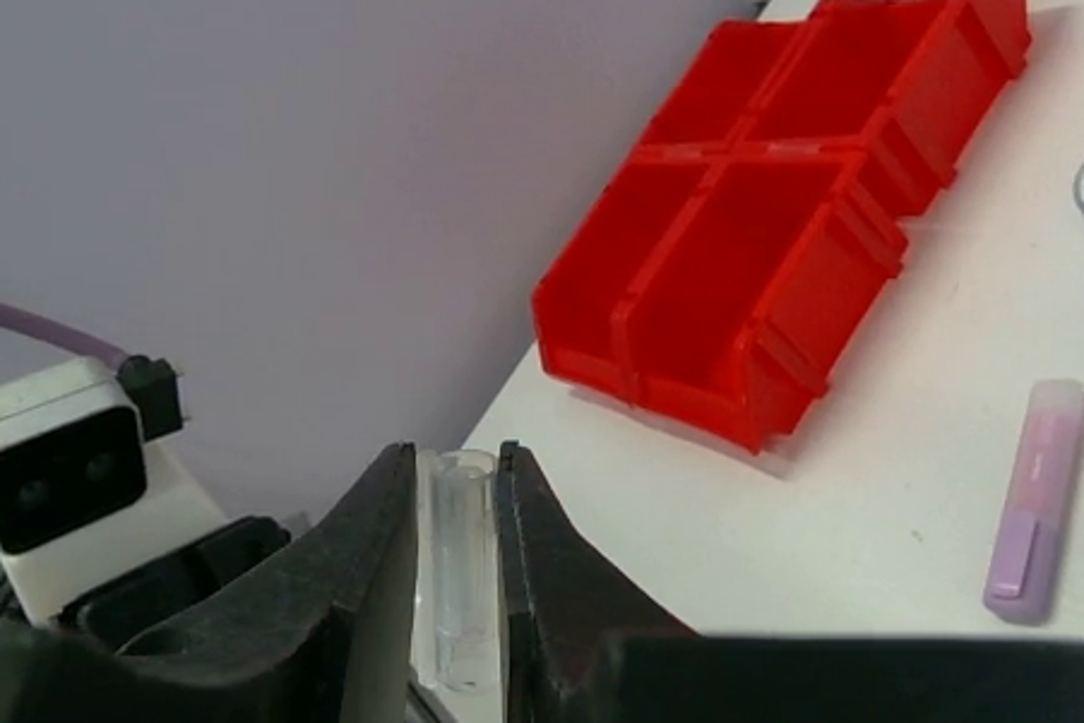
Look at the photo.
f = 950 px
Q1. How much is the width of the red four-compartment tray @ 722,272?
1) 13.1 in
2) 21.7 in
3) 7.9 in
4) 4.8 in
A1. 1

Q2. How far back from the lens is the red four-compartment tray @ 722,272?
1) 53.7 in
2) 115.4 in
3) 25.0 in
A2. 3

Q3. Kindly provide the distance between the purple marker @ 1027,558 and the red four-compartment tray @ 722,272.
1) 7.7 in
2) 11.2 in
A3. 2

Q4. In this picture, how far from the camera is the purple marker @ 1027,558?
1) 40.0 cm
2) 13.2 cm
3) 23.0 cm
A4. 1

